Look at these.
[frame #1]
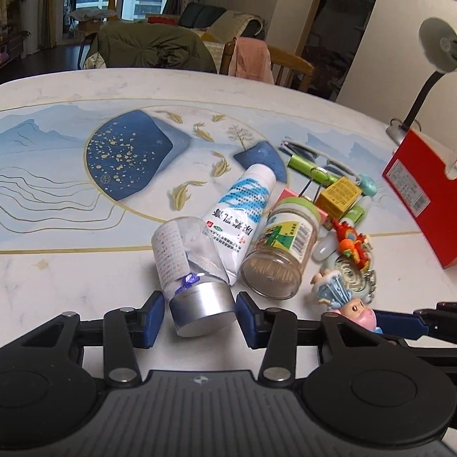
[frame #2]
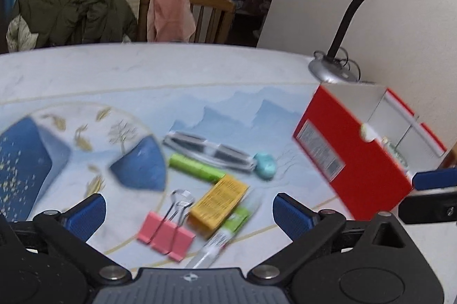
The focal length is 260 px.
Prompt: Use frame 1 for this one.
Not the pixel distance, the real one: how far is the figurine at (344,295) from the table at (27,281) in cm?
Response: 23.6

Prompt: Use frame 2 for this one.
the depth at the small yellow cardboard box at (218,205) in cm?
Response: 26.1

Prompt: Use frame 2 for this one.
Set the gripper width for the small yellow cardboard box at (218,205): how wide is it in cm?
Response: 3.3

